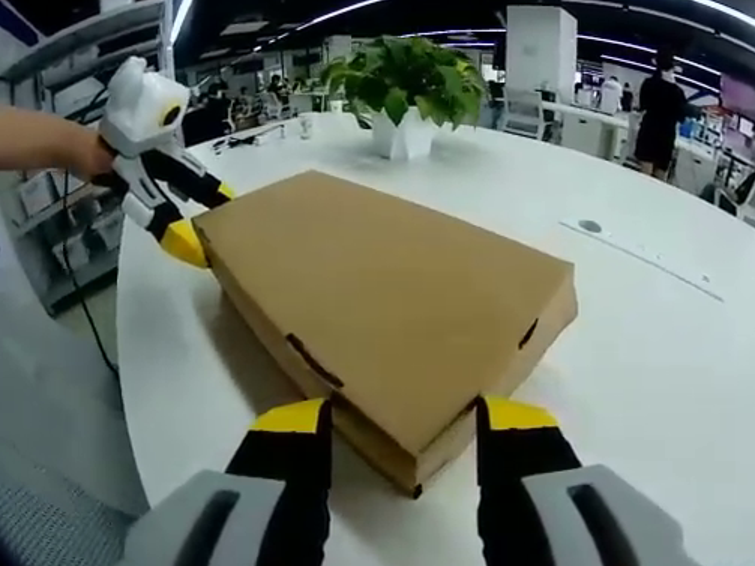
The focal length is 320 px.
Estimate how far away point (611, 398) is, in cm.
18.9
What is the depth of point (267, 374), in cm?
22.3
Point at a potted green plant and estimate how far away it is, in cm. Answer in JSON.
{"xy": [415, 84], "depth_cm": 57.4}
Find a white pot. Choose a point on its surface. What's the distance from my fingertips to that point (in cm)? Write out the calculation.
Where the fingertips would meet: pixel (426, 392), depth: about 12.8 cm
White pot: pixel (404, 141), depth: about 68.2 cm
Forward = object depth - fingertip depth = 68.2 - 12.8 = 55.4 cm
Right of the fingertips: about -0.2 cm
Down from the fingertips: about -33.2 cm
Total distance = sqrt(forward^2 + right^2 + down^2) = sqrt(55.4^2 + (-0.2)^2 + (-33.2)^2) = 64.6 cm
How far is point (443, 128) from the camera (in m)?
1.10
